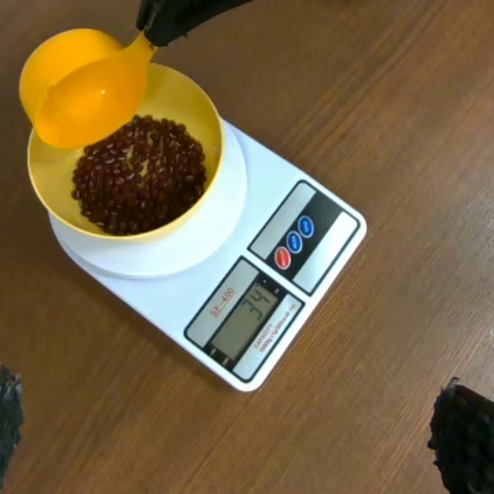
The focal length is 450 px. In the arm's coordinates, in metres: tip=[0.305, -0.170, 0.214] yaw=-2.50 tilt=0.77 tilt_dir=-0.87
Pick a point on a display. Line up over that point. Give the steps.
Display: pixel (255, 306)
Going straight down, the gripper lands at: (248, 396)
Error right in the image: about 0.006 m
Error up in the image: about 0.059 m
Image right, in the arm's axes = (cos(yaw), sin(yaw)) = (cos(-2.50), sin(-2.50)) = (-0.801, -0.598)
Image up, in the arm's axes = (-sin(yaw), cos(yaw)) = (0.598, -0.801)
Move = error right * image right + error up * image up = 0.006 * (-0.801, -0.598) + 0.059 * (0.598, -0.801) = (0.030, -0.051) m
Goal = tip + move = (0.305, -0.170) + (0.030, -0.051) = (0.335, -0.221) m
Length of the move = sqrt(0.030^2 + (-0.051)^2) = 0.059 m
Already lined up (within 0.02 m)? 0.059 >= 0.02, so no
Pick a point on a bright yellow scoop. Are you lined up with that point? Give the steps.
Bright yellow scoop: pixel (83, 77)
Going straight down, the gripper lands at: (248, 396)
Error right in the image: about -0.083 m
Error up in the image: about 0.156 m
Image right, in the arm's axes = (cos(yaw), sin(yaw)) = (cos(-2.50), sin(-2.50)) = (-0.801, -0.598)
Image up, in the arm's axes = (-sin(yaw), cos(yaw)) = (0.598, -0.801)
Move = error right * image right + error up * image up = -0.083 * (-0.801, -0.598) + 0.156 * (0.598, -0.801) = (0.160, -0.075) m
Goal = tip + move = (0.305, -0.170) + (0.160, -0.075) = (0.465, -0.245) m
Length of the move = sqrt(0.160^2 + (-0.075)^2) = 0.177 m
Lined up (within 0.02 m)? 0.177 >= 0.02, so no
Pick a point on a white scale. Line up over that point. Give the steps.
White scale: pixel (228, 281)
Going straight down, the gripper lands at: (248, 396)
Error right in the image: about -0.014 m
Error up in the image: about 0.075 m
Image right, in the arm's axes = (cos(yaw), sin(yaw)) = (cos(-2.50), sin(-2.50)) = (-0.801, -0.598)
Image up, in the arm's axes = (-sin(yaw), cos(yaw)) = (0.598, -0.801)
Move = error right * image right + error up * image up = -0.014 * (-0.801, -0.598) + 0.075 * (0.598, -0.801) = (0.056, -0.052) m
Goal = tip + move = (0.305, -0.170) + (0.056, -0.052) = (0.361, -0.222) m
Length of the move = sqrt(0.056^2 + (-0.052)^2) = 0.076 m
Already lined up (within 0.02 m)? 0.076 >= 0.02, so no
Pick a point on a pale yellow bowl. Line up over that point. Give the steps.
Pale yellow bowl: pixel (176, 100)
Going straight down, the gripper lands at: (248, 396)
Error right in the image: about -0.048 m
Error up in the image: about 0.190 m
Image right, in the arm's axes = (cos(yaw), sin(yaw)) = (cos(-2.50), sin(-2.50)) = (-0.801, -0.598)
Image up, in the arm's axes = (-sin(yaw), cos(yaw)) = (0.598, -0.801)
Move = error right * image right + error up * image up = -0.048 * (-0.801, -0.598) + 0.190 * (0.598, -0.801) = (0.152, -0.123) m
Goal = tip + move = (0.305, -0.170) + (0.152, -0.123) = (0.457, -0.293) m
Length of the move = sqrt(0.152^2 + (-0.123)^2) = 0.196 m
Already lined up (within 0.02 m)? 0.196 >= 0.02, so no
